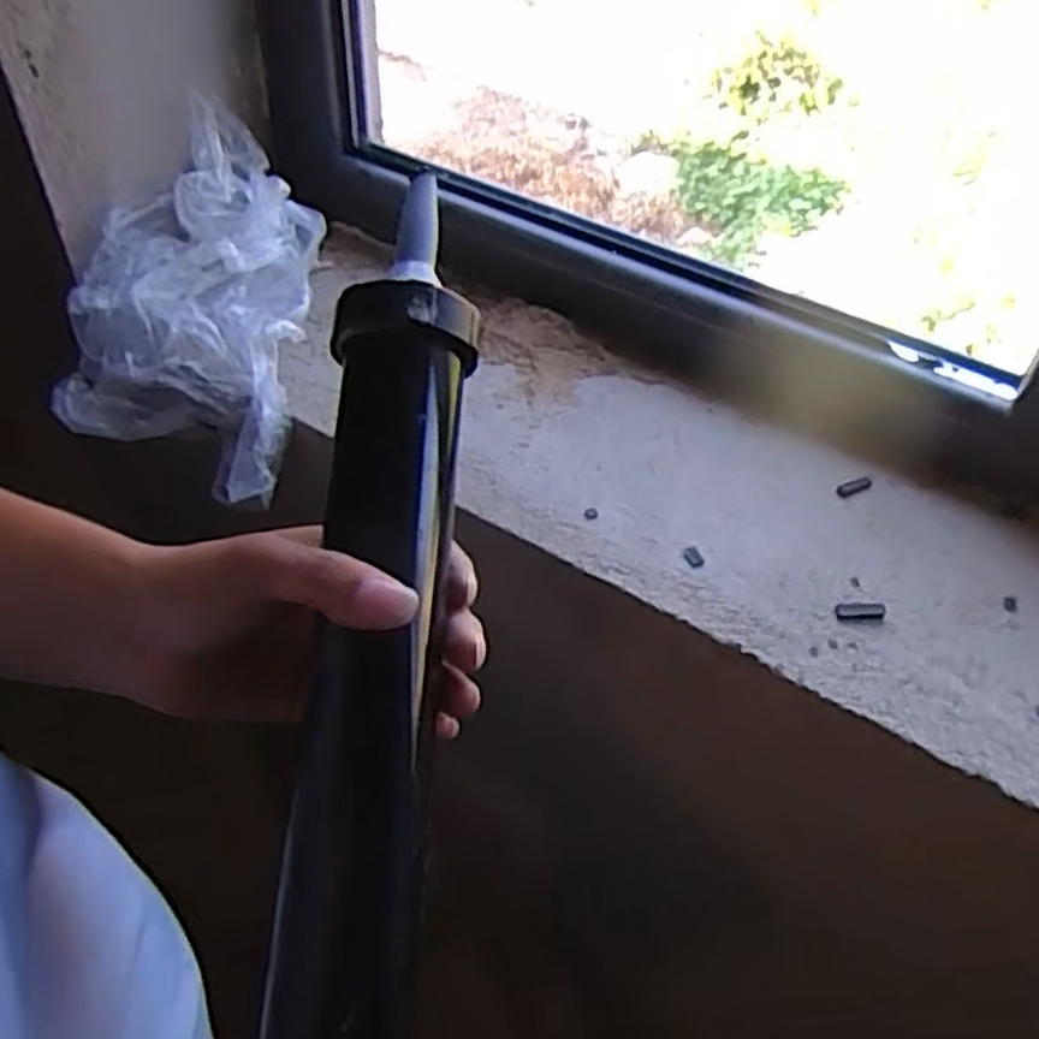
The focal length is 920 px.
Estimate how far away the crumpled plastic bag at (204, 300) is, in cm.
72.4
